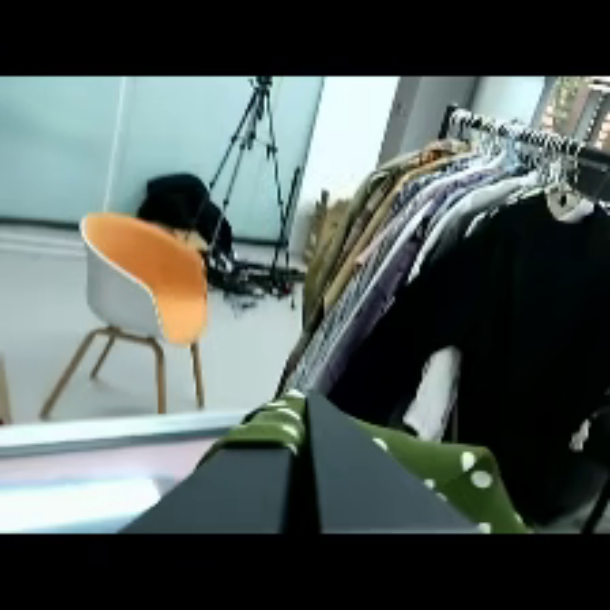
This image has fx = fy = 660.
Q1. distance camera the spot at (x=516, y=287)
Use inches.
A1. 44.8 in

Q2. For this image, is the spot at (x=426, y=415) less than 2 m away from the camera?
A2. yep

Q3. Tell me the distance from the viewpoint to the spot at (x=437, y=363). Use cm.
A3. 118.8 cm

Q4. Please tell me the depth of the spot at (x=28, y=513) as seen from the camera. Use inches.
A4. 38.7 in

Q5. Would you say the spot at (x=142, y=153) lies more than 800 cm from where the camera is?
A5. nope

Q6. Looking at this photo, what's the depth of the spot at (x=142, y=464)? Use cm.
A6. 116.1 cm

